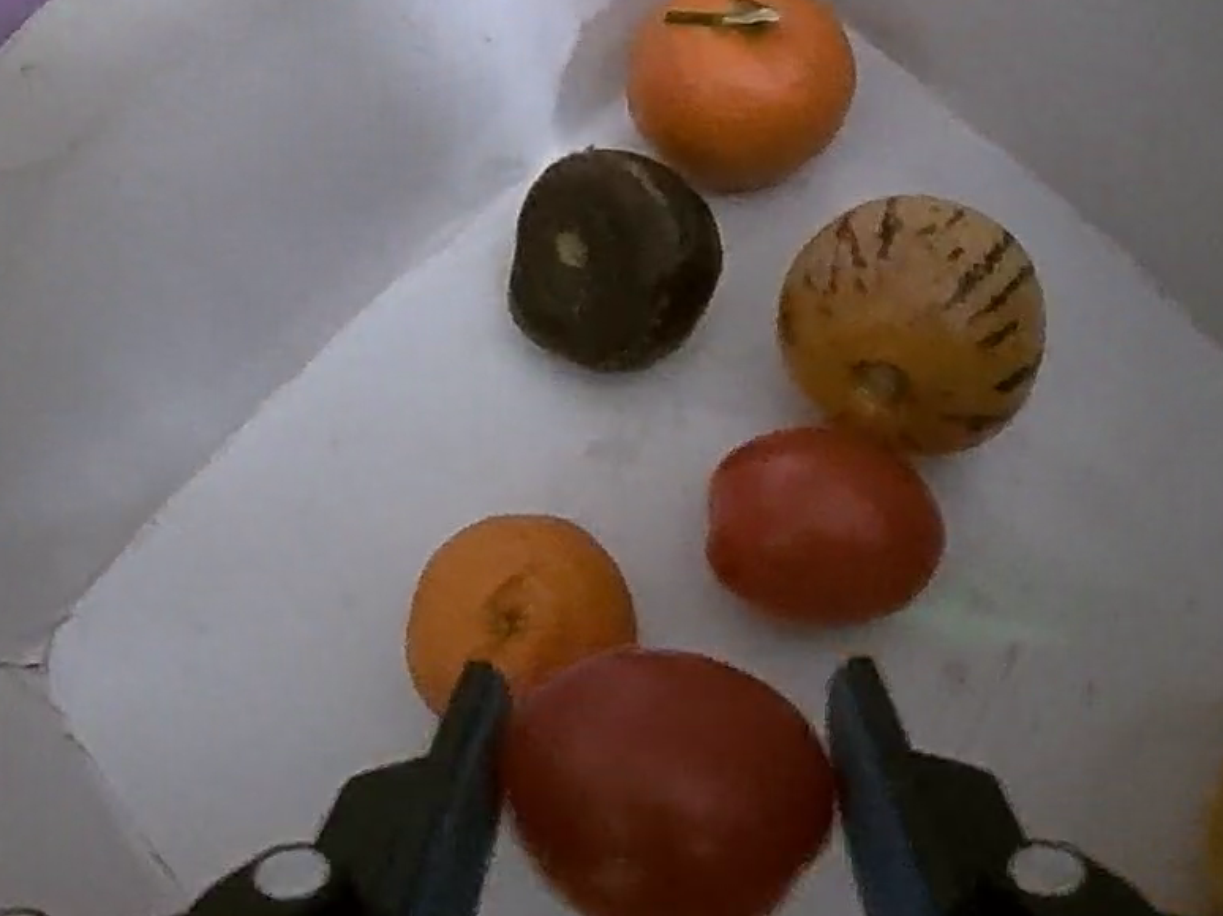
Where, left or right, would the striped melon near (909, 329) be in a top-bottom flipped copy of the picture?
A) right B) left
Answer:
A) right
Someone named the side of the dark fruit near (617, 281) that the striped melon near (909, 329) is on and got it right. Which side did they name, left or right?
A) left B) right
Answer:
B) right
